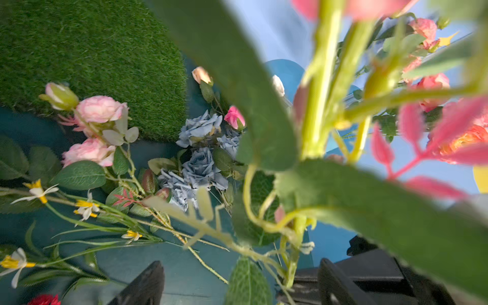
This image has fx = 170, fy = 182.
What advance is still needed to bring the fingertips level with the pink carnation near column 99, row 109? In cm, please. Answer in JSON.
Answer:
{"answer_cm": 16.9}
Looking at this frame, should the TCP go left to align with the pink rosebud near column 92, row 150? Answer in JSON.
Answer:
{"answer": true}
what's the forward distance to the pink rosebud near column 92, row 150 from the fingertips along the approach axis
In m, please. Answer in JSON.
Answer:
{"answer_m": 0.144}
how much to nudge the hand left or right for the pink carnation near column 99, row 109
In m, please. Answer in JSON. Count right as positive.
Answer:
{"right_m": -0.187}
